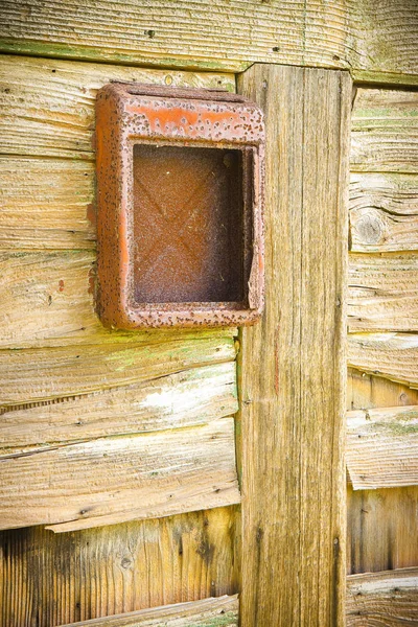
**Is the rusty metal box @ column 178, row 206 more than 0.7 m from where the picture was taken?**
Yes

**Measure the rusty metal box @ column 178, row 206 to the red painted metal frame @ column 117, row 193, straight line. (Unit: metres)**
0.10 m

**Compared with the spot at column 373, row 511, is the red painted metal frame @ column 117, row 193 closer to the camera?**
Yes

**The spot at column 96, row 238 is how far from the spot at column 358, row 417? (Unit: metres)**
0.48 m

